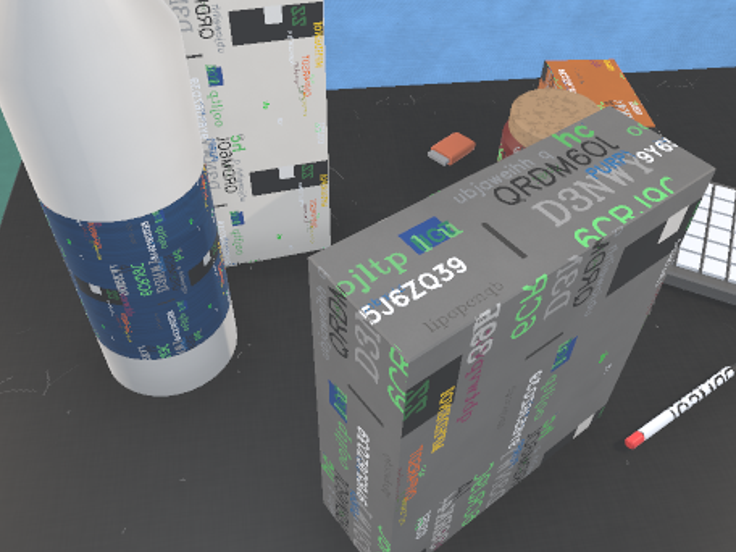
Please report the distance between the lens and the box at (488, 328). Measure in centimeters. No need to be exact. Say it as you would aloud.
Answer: Twenty-six centimetres
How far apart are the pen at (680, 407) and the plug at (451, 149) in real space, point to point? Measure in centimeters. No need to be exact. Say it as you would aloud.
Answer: Thirty centimetres
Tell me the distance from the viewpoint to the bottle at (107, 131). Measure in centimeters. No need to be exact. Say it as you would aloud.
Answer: Thirty-one centimetres
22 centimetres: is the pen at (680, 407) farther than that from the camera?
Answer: Yes
